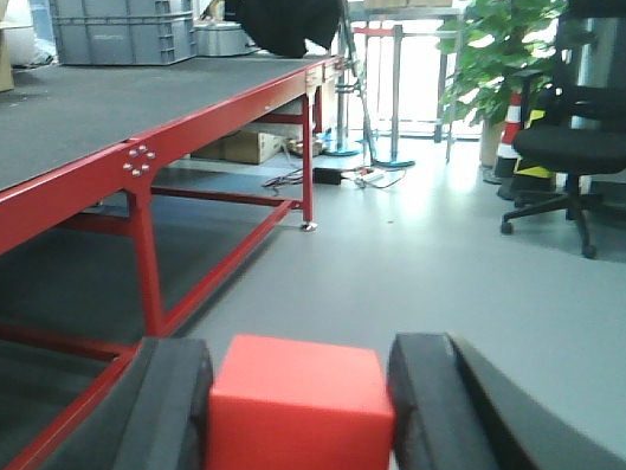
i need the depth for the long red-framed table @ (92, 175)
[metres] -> 1.26 m from the camera.
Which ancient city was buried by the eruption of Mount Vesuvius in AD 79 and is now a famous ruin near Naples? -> Pompeii
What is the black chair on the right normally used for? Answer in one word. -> Sitting
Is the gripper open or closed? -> The gripper is closed around a red object.
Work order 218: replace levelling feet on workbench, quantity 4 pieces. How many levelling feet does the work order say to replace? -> The work order says to replace 4 pieces.
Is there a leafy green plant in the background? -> Yes, there is a leafy green plant in the background.
